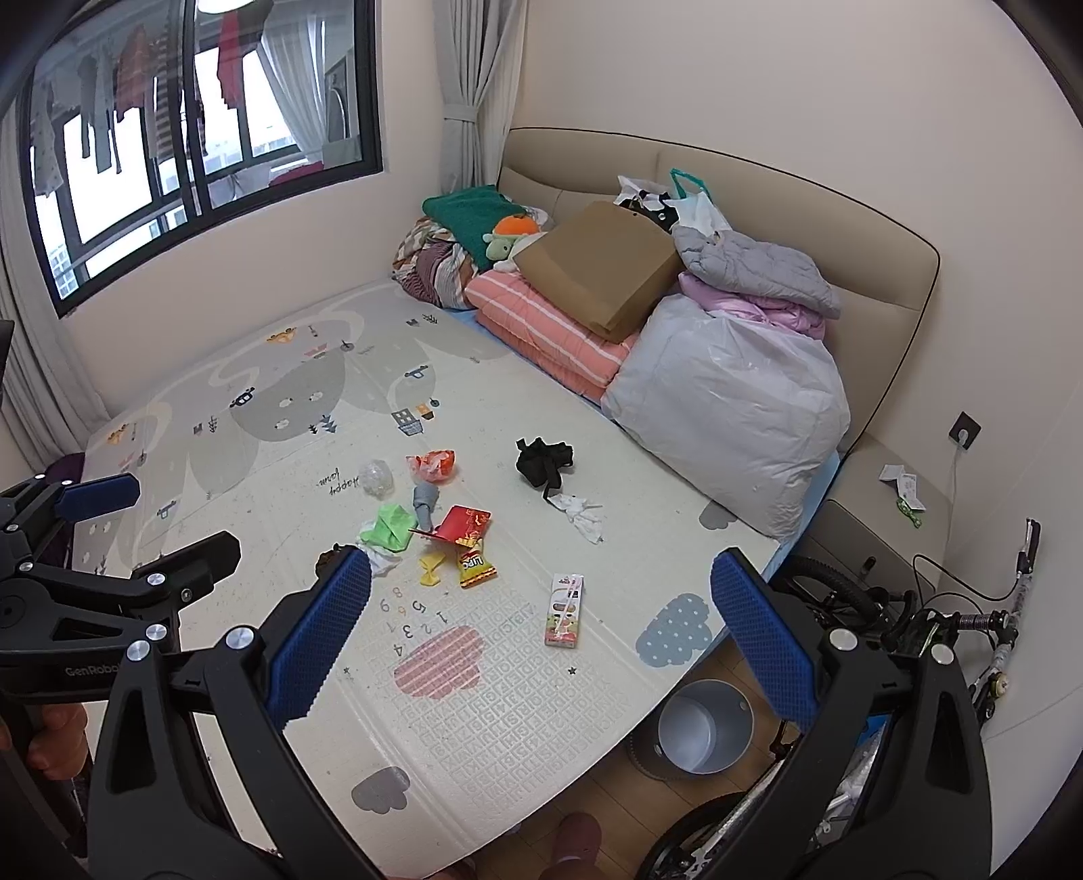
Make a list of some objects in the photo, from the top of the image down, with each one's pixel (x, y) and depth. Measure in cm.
- white plastic bag: [696, 210]; 92.2 cm
- brown cardboard box: [607, 265]; 93.3 cm
- pink striped quilt: [507, 302]; 114.0 cm
- pink striped quilt: [572, 380]; 107.1 cm
- white plastic bag: [747, 413]; 70.8 cm
- black cloth: [539, 462]; 82.7 cm
- orange plastic wrapper: [436, 466]; 81.4 cm
- clear crumpled plastic bag: [376, 477]; 80.0 cm
- white crumpled tissue: [578, 510]; 81.5 cm
- red paper packet: [465, 526]; 75.6 cm
- green crumpled wrapper: [391, 530]; 74.3 cm
- white crumpled tissue: [382, 560]; 71.3 cm
- orange plastic wrapper: [474, 568]; 69.7 cm
- gray trash bin: [704, 727]; 83.6 cm

